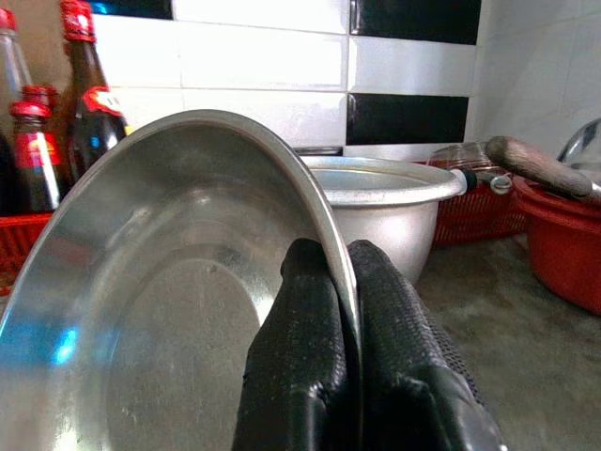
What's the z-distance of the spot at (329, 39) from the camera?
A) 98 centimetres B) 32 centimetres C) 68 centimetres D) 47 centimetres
C
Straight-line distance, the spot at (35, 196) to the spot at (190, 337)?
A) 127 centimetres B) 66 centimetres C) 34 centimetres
C
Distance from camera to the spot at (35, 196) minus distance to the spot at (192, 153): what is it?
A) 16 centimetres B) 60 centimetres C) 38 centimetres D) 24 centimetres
D
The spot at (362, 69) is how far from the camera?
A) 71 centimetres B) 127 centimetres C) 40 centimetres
A
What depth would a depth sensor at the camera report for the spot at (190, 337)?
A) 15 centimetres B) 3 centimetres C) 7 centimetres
A
